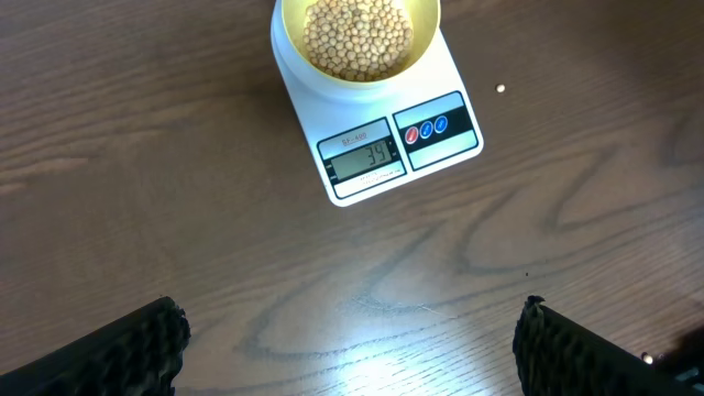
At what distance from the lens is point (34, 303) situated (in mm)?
314

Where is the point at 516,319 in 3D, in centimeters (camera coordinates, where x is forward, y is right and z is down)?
(33.0, 15.0, 11.2)

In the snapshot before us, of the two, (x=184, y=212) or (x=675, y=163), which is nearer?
(x=184, y=212)

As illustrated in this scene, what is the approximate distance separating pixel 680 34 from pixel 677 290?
10.18 inches

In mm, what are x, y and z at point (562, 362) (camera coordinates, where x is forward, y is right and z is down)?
(80, 47, 37)

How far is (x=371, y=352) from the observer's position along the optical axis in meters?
0.322

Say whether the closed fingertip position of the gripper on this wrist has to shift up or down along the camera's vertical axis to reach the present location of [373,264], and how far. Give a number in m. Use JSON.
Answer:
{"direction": "down", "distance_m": 0.027}

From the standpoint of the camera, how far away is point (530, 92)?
1.149 feet

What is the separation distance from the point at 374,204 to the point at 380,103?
9.1 centimetres

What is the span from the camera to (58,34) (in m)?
0.336

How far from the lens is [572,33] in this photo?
14.09 inches

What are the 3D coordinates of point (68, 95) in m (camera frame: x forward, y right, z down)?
(0.332, -0.269, -0.097)

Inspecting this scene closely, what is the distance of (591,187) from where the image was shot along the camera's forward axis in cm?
34.4

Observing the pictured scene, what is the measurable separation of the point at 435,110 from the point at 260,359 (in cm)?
27.3

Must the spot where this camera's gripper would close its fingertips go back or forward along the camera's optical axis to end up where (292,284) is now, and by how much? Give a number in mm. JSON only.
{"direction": "forward", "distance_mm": 229}

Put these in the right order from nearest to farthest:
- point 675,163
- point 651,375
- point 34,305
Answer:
point 651,375
point 34,305
point 675,163

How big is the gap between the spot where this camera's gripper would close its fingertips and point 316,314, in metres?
0.241

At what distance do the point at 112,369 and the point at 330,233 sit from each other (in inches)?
10.26

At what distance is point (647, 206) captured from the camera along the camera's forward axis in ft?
1.132

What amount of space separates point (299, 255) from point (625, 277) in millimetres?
310

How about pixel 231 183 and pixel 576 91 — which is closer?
pixel 231 183

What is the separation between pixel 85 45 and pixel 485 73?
386mm

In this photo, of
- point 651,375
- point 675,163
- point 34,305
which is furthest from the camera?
point 675,163

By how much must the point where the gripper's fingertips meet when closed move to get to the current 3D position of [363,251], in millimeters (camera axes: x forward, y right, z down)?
(235, 9, 15)

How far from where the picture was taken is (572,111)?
0.350 m

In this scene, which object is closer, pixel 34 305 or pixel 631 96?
pixel 34 305

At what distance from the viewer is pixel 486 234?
33.6 cm
